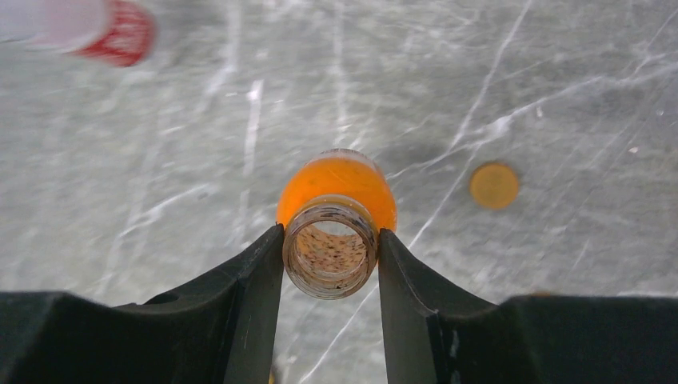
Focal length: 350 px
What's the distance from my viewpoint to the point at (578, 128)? 28.2 cm.
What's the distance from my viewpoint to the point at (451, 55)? 29.6 cm.
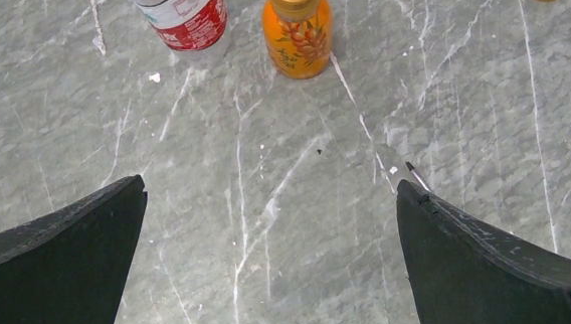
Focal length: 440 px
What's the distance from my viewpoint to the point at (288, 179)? 41.8 cm.
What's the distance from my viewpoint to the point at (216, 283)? 40.1 cm.
